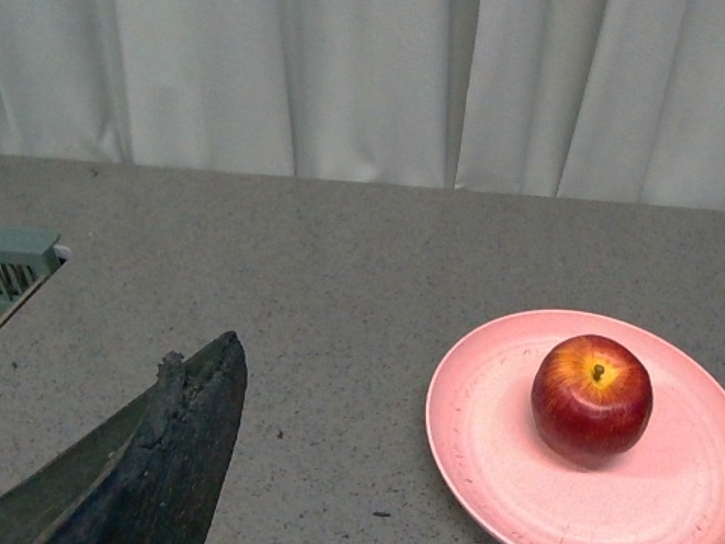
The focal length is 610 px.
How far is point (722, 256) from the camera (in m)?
0.66
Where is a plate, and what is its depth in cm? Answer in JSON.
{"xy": [653, 519], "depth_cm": 38.1}
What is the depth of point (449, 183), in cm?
76.0
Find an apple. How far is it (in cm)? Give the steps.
Location: (592, 401)
Edges: (563, 455), (619, 343)
Size in the image = √((619 - 563)² + (455 - 343)²) = 125 px
True size ≈ 8.3 cm
Distance from the camera = focal length · true size / size in the image = 610 · 8.3 / 125 = 40.5 cm
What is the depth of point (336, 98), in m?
0.71
